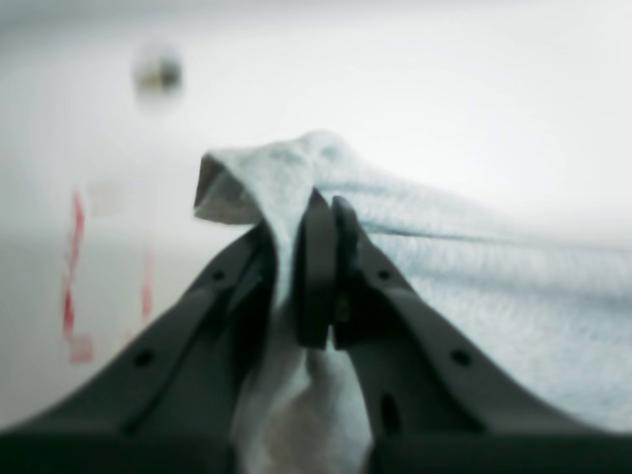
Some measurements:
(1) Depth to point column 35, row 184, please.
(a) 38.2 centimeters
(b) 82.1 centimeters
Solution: (a)
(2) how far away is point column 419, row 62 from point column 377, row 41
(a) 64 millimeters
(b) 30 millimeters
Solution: (a)
